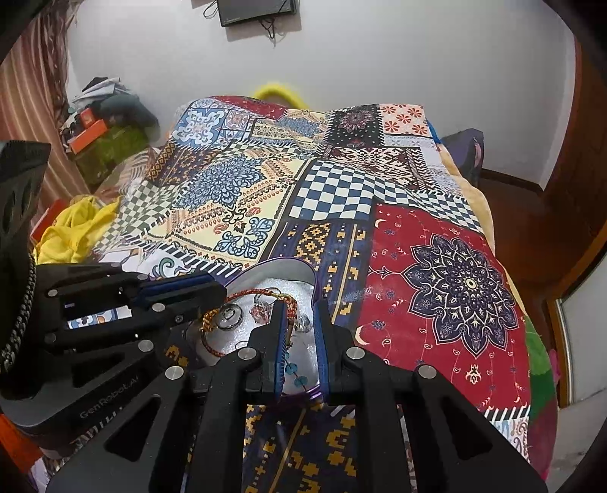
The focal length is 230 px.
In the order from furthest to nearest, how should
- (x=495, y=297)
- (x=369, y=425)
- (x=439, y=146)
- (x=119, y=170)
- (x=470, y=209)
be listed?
(x=119, y=170), (x=439, y=146), (x=470, y=209), (x=495, y=297), (x=369, y=425)

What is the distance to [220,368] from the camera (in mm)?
69

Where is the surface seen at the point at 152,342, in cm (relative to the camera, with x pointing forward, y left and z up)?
(8.0, 6.0, -3.9)

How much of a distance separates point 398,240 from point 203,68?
149.8 cm

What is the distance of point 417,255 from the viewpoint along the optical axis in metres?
0.184

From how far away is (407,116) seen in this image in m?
0.501

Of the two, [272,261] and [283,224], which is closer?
[272,261]

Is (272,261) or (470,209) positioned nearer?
(272,261)

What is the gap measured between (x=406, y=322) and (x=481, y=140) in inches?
51.44

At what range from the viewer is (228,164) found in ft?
1.081

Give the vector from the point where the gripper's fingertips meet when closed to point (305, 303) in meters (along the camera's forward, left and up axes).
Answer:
(0.025, -0.005, 0.002)

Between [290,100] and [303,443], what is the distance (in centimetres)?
141.6

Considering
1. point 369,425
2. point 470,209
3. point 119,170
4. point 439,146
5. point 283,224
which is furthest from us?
point 119,170

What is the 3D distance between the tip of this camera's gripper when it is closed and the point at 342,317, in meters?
0.049

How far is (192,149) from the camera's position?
0.487 m

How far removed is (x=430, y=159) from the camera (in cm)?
42.1

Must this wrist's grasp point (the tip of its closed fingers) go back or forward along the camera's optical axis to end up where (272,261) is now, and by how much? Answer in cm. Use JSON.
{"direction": "forward", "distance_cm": 4.3}

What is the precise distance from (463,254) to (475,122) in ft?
4.753

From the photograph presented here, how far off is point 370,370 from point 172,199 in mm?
353

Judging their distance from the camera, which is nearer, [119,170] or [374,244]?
[374,244]

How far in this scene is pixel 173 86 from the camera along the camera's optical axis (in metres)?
1.087

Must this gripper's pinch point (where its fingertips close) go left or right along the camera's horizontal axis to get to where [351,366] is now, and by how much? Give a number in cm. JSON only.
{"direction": "right", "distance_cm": 1.8}

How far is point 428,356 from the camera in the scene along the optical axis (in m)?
0.125

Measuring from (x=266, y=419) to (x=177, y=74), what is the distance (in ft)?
5.538

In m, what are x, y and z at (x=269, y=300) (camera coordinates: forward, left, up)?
(0.160, 0.018, -0.034)

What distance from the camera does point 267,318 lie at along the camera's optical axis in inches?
6.03

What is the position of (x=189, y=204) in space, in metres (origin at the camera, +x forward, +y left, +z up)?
(0.290, 0.145, 0.062)
